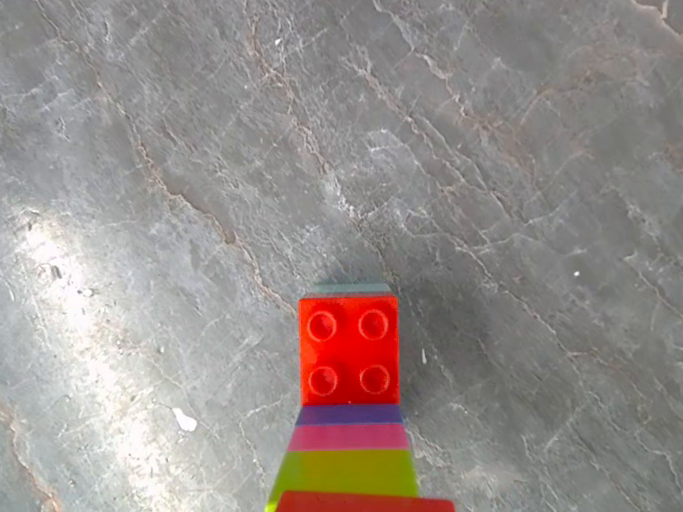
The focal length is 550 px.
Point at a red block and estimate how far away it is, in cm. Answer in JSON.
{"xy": [348, 329], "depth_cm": 17.7}
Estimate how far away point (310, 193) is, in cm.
23.1
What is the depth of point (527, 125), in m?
0.229
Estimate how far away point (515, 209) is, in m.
0.231
